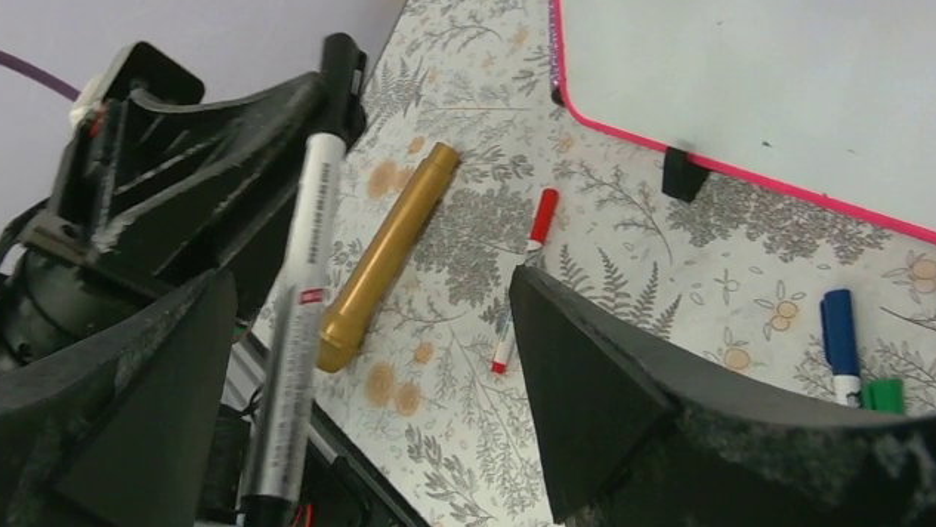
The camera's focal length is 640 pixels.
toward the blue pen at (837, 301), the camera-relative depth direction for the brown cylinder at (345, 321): closer
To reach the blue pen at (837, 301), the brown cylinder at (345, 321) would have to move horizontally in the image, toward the right.
